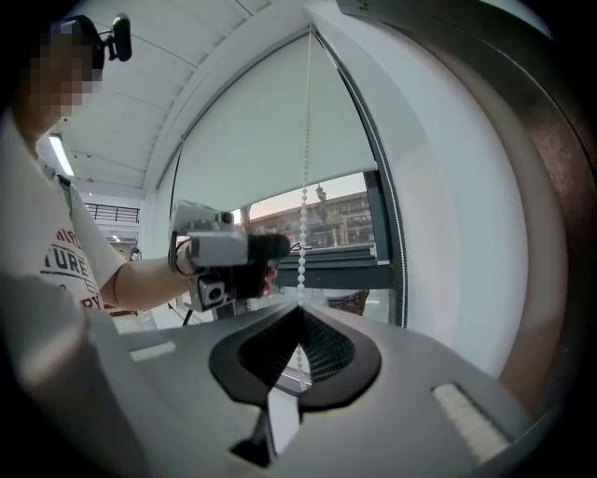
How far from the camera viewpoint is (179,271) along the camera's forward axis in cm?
13.1

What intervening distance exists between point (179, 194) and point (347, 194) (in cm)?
134.2

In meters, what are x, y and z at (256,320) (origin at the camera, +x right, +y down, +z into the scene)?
(-0.027, 0.049, 0.073)

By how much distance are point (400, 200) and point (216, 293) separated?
41.7 cm

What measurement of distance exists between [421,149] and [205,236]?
1.553 ft

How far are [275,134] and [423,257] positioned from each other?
0.59m

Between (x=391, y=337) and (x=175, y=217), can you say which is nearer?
(x=391, y=337)

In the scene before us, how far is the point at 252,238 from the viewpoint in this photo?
0.10 metres

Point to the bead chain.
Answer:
[303, 224]

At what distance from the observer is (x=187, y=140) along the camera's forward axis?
42.57 inches

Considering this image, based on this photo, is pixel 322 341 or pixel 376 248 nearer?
pixel 322 341

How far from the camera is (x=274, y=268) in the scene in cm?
17.6

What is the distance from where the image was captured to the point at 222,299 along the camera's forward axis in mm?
168

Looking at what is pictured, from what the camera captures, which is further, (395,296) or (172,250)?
(395,296)

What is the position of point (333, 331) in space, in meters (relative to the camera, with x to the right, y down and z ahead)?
(0.017, 0.052, 0.067)

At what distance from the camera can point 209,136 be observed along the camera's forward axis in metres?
0.75

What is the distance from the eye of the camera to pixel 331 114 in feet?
1.13

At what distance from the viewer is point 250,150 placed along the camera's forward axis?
0.50 meters
